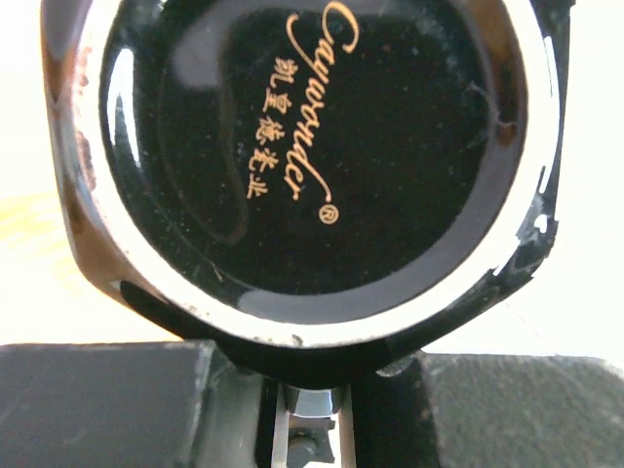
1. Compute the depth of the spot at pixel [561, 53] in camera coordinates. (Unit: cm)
7
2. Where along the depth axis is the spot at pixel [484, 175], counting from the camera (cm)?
7
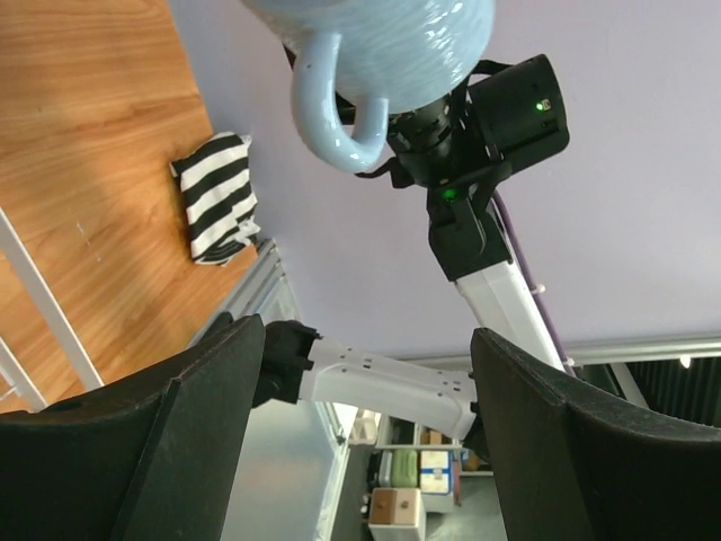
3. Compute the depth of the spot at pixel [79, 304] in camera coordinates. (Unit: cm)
39
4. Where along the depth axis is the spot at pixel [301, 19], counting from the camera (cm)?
15
